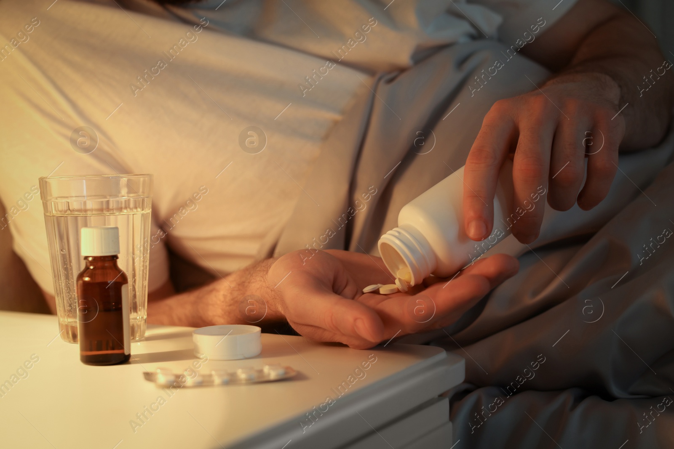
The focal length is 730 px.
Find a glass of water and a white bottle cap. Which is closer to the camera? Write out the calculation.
Glass of water: at (97, 211), depth ≈ 49.4 cm
White bottle cap: at (227, 342), depth ≈ 43.8 cm
Depths: 43.8 < 49.4
Closer: white bottle cap
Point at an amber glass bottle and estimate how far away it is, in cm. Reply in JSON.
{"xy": [102, 299], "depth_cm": 43.6}
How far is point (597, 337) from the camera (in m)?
0.53
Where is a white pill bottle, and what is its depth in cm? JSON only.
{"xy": [444, 229], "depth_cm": 44.0}
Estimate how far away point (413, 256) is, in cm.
44.3
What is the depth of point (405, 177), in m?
0.67
